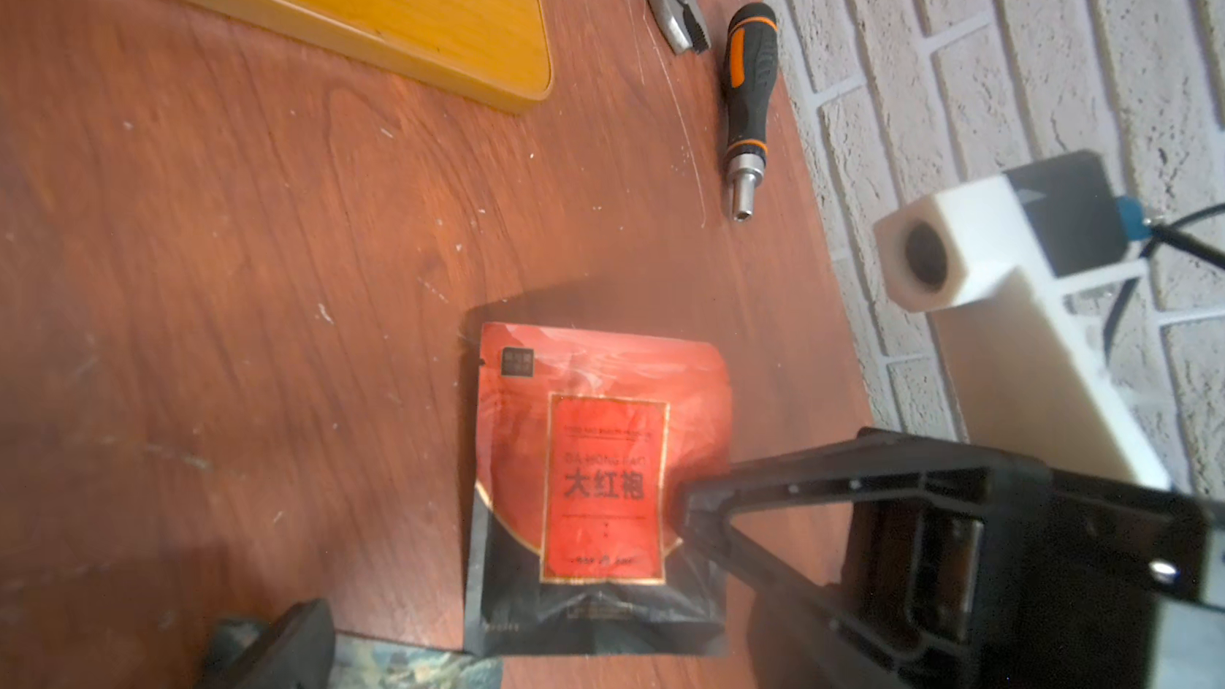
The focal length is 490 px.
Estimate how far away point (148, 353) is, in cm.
9.8
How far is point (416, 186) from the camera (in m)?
0.15
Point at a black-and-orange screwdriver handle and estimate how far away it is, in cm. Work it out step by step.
Location: (752, 41)
Opposite edges: (735, 218), (758, 2)
Size in the image = √((758 − 735)² + (218 − 2)²) = 217 px
True size ≈ 14.6 cm
Depth = focal length × true size / size in the image = 490 × 14.6 / 217 = 33.0 cm
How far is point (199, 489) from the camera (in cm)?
10.0
